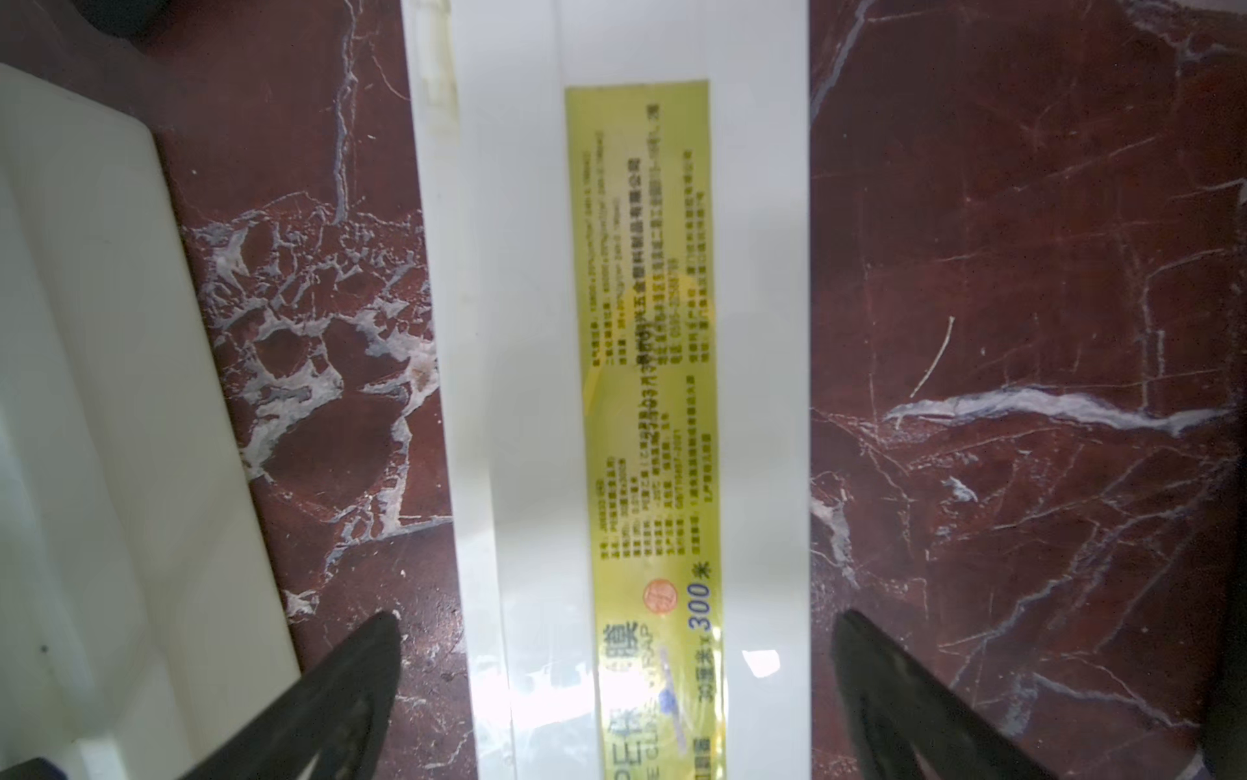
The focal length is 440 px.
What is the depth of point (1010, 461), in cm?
18.6
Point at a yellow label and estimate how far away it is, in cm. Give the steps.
Position in the image: (638, 131)
Endpoints: (586, 435), (716, 430)
Size in the image = sqrt((716 - 586)^2 + (435 - 430)^2) = 130 px
Physical size ≈ 3.0 cm
Distance = focal length * physical size / size in the image = 440 * 3.0 / 130 = 10.2 cm
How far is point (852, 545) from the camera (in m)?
0.197
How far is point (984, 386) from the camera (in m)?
0.183
